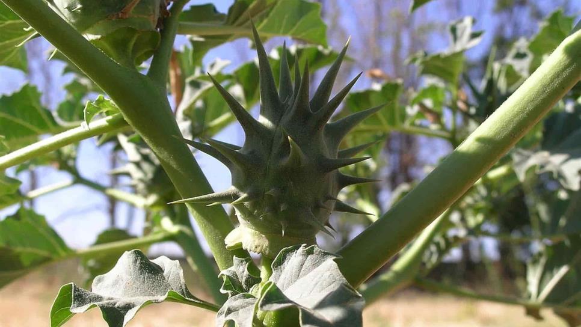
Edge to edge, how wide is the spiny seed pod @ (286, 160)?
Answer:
0.055m.
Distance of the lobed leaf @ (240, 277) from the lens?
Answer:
0.248m.
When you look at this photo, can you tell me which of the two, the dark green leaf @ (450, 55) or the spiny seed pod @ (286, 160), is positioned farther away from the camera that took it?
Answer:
The dark green leaf.
